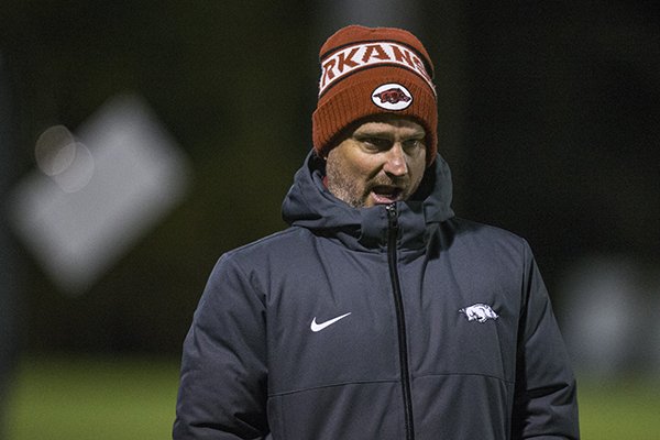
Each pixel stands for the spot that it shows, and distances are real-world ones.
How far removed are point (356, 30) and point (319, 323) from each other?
101 centimetres

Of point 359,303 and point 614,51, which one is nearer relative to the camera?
point 359,303

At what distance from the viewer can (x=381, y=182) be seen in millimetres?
7582

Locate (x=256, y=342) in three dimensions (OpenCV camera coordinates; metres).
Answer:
(-0.17, 0.28, 7.46)

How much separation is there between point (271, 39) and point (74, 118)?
10.7 feet

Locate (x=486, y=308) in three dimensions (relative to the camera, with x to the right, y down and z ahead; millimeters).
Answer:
(362, 204, 7449)

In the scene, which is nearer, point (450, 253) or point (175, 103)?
point (450, 253)

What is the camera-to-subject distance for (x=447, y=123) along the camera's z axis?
11.7 metres

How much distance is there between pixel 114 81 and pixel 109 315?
3400 millimetres

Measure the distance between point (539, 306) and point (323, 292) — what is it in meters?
0.59

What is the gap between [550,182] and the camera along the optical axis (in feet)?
143

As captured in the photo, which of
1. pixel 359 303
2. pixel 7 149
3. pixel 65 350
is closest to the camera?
pixel 359 303

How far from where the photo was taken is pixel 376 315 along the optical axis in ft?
24.1

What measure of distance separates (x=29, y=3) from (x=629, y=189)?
341 inches

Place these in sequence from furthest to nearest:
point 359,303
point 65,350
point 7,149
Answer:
point 65,350, point 7,149, point 359,303

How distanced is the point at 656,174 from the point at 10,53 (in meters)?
31.6

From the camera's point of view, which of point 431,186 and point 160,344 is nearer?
point 431,186

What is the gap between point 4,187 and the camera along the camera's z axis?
37.0 feet

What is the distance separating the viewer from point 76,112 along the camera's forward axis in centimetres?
4350

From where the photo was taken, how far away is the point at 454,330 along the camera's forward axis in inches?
290

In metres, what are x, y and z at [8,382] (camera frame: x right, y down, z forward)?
(-1.13, 0.57, 11.29)

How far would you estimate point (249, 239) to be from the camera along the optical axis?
43906 millimetres

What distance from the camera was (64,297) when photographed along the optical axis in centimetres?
4262
